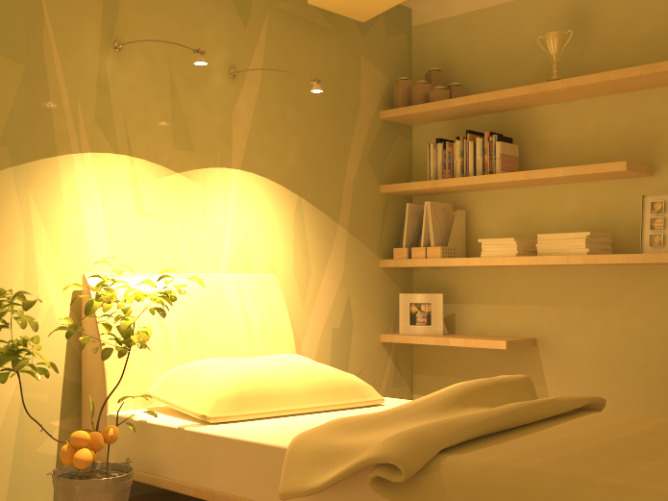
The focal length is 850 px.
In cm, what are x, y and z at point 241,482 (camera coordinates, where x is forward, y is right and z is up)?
(255, -28, -70)

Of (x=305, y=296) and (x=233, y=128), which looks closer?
(x=233, y=128)

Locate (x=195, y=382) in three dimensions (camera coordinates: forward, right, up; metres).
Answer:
(2.99, -0.49, -0.47)

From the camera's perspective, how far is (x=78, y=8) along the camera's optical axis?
322 centimetres

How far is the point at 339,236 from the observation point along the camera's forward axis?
14.3 feet

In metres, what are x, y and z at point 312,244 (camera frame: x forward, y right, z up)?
(4.20, -0.11, 0.03)

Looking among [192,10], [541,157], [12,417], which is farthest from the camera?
[541,157]

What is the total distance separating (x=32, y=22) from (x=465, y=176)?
2237 mm

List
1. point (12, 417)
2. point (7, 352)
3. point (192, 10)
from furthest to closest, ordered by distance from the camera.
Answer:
point (192, 10) → point (12, 417) → point (7, 352)

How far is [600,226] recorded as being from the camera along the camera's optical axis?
4.13m

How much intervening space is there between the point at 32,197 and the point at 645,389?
9.21 feet

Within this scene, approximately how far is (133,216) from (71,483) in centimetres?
119

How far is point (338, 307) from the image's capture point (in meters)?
4.34

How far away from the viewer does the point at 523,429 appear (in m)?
2.55

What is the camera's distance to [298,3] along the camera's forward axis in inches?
164

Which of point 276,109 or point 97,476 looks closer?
point 97,476

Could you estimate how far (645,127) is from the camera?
4012mm

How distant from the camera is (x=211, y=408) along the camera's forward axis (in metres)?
2.82

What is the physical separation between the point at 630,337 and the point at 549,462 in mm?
2142

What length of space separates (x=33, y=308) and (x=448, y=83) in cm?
265

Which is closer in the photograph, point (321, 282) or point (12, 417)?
point (12, 417)

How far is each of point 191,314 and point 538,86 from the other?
1.93 metres

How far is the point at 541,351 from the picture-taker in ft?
14.1
